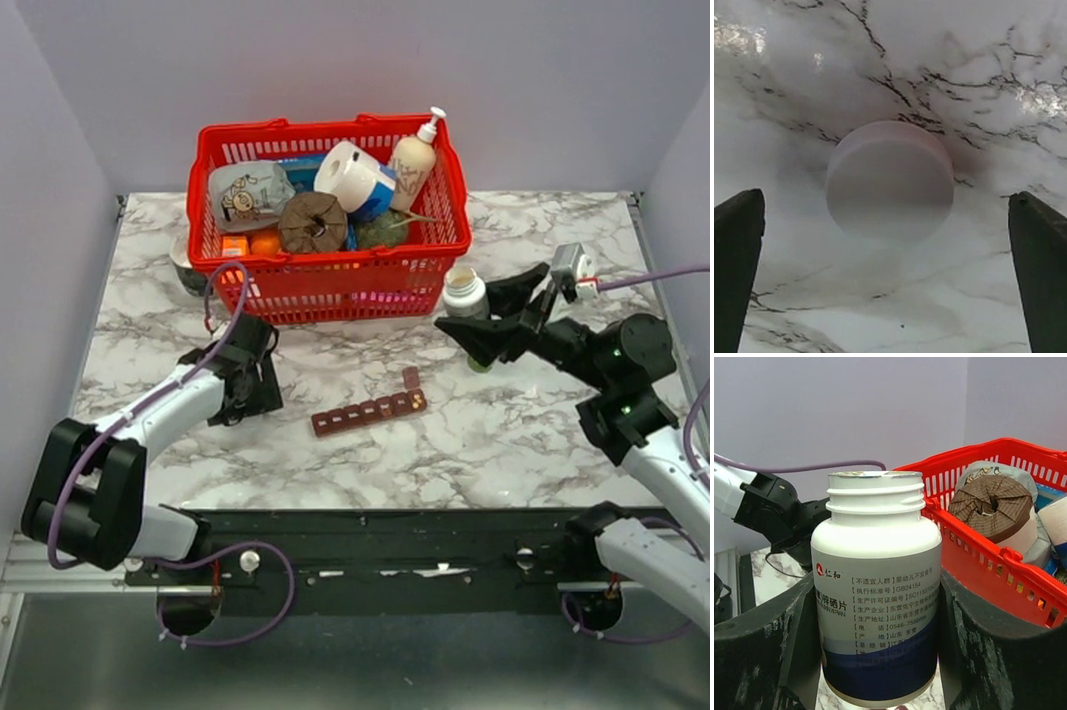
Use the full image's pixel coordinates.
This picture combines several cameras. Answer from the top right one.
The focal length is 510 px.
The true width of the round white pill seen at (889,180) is 3.8 cm.
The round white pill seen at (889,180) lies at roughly 15.2 cm from the camera.
